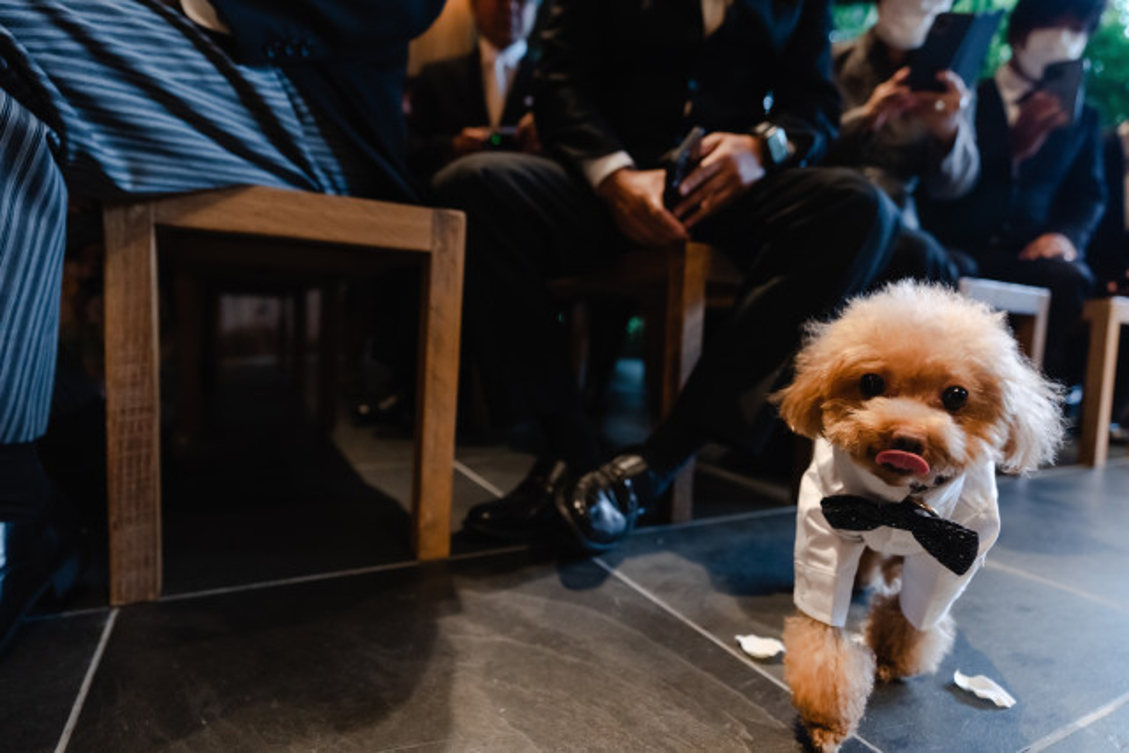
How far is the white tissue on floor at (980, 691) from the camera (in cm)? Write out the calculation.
Edge pixels: (954, 672), (1015, 704)
Real size ~ 7.3 cm
Size in pixels = sqrt((1015 - 954)**2 + (704 - 672)**2) = 69 px
Focal length ~ 650 px
Distance from the camera = focal length * real size / size in pixels = 650 * 7.3 / 69 = 68.8 cm
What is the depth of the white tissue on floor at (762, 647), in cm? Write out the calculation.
Edge pixels: (734, 639), (785, 648)
Real size ~ 5.9 cm
Size in pixels = sqrt((785 - 734)**2 + (648 - 639)**2) = 52 px
Distance from the camera = focal length * real size / size in pixels = 650 * 5.9 / 52 = 73.8 cm
